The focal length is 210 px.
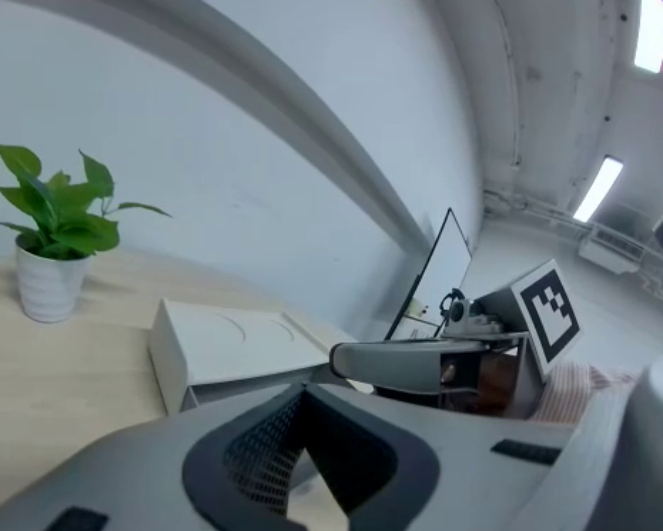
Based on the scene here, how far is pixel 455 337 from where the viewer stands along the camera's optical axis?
16.4 centimetres

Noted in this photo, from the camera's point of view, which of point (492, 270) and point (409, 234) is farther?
point (492, 270)

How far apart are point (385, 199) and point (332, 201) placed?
44.1cm

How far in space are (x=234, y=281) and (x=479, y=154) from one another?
330.9cm

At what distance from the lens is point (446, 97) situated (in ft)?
4.619

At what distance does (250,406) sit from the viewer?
75mm

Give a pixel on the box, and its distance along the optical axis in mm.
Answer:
(225,346), 233 mm

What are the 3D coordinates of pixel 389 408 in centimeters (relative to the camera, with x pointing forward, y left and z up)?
(7.9, -2.6, -5.9)

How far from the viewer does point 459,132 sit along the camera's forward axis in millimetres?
1749

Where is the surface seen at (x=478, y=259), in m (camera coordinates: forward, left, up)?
(3.544, -2.632, 0.131)

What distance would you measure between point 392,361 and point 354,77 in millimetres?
1052

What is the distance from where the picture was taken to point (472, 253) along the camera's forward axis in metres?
3.608

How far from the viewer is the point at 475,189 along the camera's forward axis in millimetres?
2671

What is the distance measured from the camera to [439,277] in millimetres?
1759

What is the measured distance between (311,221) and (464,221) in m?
2.412

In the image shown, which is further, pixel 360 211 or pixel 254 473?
pixel 360 211

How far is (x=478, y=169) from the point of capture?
256.6cm

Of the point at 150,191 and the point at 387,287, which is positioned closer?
the point at 150,191
